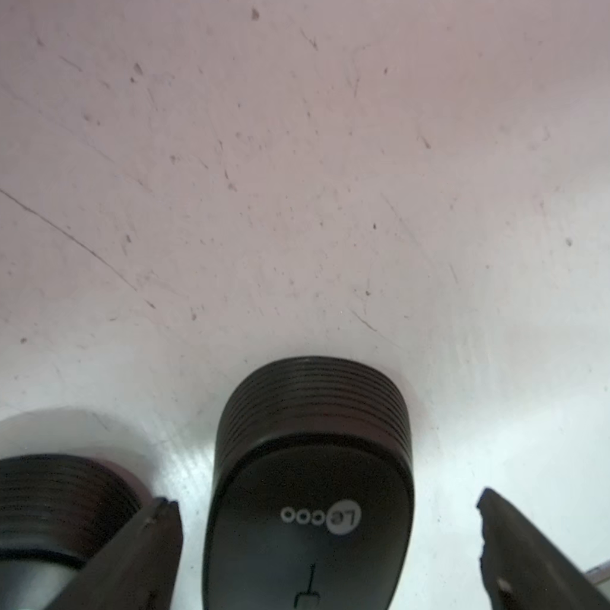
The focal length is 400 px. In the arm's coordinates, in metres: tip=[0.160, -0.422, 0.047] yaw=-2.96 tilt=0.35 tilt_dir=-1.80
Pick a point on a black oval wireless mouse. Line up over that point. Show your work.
Black oval wireless mouse: pixel (313, 481)
Going straight down, the gripper lands at: (319, 496)
Offset right in the image ≈ -0.001 m
Offset up in the image ≈ 0.004 m
Image right, in the arm's axes = (cos(yaw), sin(yaw)) = (cos(-2.96), sin(-2.96)) = (-0.984, -0.181)
Image up, in the arm's axes = (-sin(yaw), cos(yaw)) = (0.181, -0.984)
Move = offset right × image right + offset up × image up = -0.001 × (-0.984, -0.181) + 0.004 × (0.181, -0.984) = (0.002, -0.004) m
New position = tip + move = (0.160, -0.422) + (0.002, -0.004) = (0.162, -0.426) m
Length of the move = √(0.002² + (-0.004)²) = 0.004 m
Lined up already (within 0.02 m)? 0.004 < 0.02, so yes
